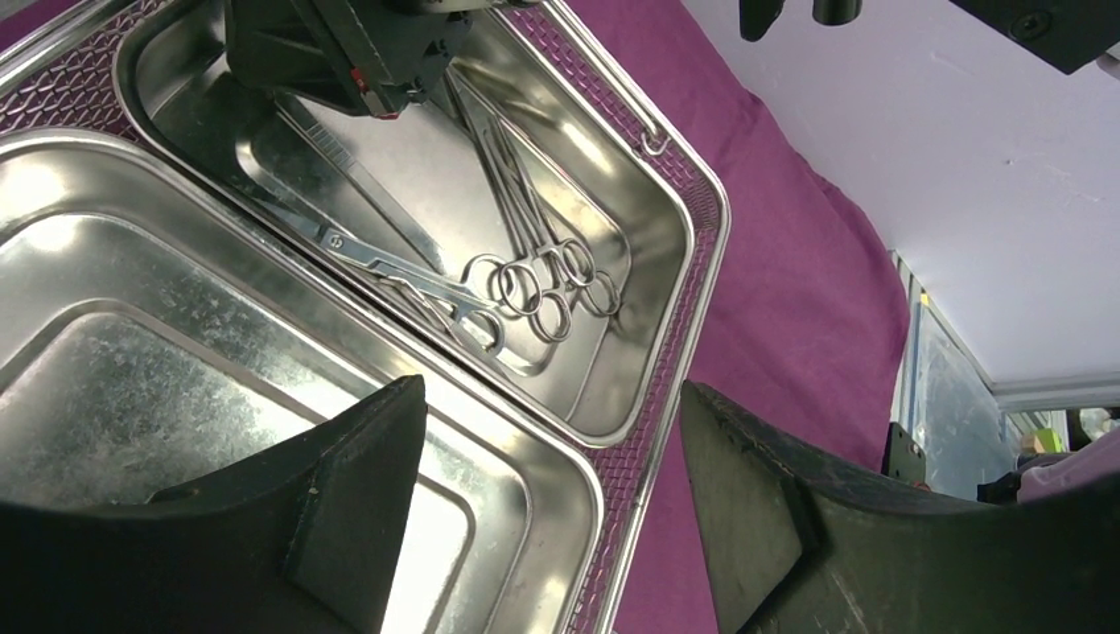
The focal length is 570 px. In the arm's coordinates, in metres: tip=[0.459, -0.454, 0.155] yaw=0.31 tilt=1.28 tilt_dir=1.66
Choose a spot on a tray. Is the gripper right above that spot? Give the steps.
Tray: pixel (188, 346)
Spot straight below the gripper: (386, 437)
Offset right in the picture ~ -0.077 m
Offset up in the picture ~ 0.025 m
Picture right, in the arm's axes = (cos(yaw), sin(yaw)) = (cos(0.31), sin(0.31)) = (0.952, 0.305)
Picture up, in the arm's axes = (-sin(yaw), cos(yaw)) = (-0.305, 0.952)
Move = offset right * picture right + offset up * picture up = -0.077 * (0.952, 0.305) + 0.025 * (-0.305, 0.952) = (-0.081, 0.000) m
Target = tip + move = (0.459, -0.454) + (-0.081, 0.000) = (0.378, -0.454) m
Distance to move = sqrt((-0.081)**2 + 0.000**2) = 0.081 m
Lined up (within 0.02 m)? 0.081 >= 0.02, so no
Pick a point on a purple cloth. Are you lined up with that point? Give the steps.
Purple cloth: pixel (799, 353)
Spot straight below the gripper: (386, 437)
Offset right in the picture ~ 0.343 m
Offset up in the picture ~ 0.096 m
Picture right, in the arm's axes = (cos(yaw), sin(yaw)) = (cos(0.31), sin(0.31)) = (0.952, 0.305)
Picture up, in the arm's axes = (-sin(yaw), cos(yaw)) = (-0.305, 0.952)
Move = offset right * picture right + offset up * picture up = 0.343 * (0.952, 0.305) + 0.096 * (-0.305, 0.952) = (0.297, 0.196) m
Target = tip + move = (0.459, -0.454) + (0.297, 0.196) = (0.756, -0.258) m
Distance to move = sqrt(0.297**2 + 0.196**2) = 0.356 m
Lined up (within 0.02 m)? 0.356 >= 0.02, so no
